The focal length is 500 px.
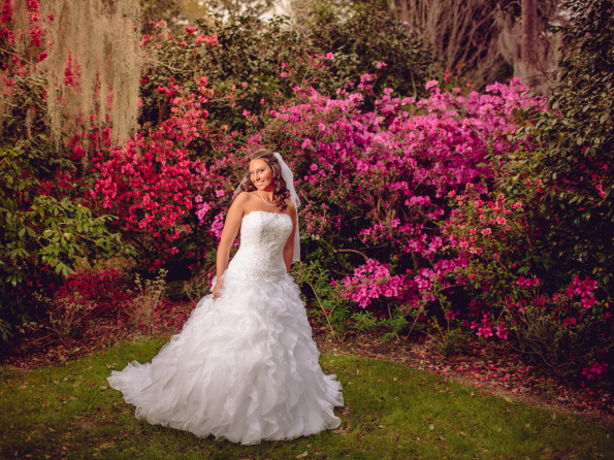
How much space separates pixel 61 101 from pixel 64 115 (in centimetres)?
45

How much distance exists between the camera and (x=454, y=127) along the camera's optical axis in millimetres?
6026

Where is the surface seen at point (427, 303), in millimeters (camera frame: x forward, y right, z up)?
(6038, 1451, -887)

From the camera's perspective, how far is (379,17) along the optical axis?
33.9 ft

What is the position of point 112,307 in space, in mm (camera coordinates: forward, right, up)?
(6398, -2462, -989)

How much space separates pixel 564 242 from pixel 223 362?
10.9ft

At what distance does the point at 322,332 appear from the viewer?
599 cm

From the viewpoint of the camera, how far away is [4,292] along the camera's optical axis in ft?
15.1

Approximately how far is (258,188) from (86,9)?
2.62 metres

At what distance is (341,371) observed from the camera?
479cm

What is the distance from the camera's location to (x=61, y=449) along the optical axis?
3.20m

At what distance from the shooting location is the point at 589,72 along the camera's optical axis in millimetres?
4299

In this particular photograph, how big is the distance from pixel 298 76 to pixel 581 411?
613 centimetres

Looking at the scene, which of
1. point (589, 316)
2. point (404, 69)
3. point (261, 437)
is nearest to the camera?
point (261, 437)

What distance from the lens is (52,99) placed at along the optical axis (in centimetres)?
477

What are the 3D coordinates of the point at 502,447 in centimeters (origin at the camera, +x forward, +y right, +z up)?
(348, 135, -151)

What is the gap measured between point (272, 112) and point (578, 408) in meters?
4.74

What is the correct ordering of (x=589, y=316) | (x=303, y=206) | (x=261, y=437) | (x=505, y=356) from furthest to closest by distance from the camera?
(x=303, y=206)
(x=505, y=356)
(x=589, y=316)
(x=261, y=437)

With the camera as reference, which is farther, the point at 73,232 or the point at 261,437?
the point at 73,232

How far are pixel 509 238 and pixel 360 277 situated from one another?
66.3 inches

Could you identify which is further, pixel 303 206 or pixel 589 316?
pixel 303 206

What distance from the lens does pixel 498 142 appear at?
5.77 metres
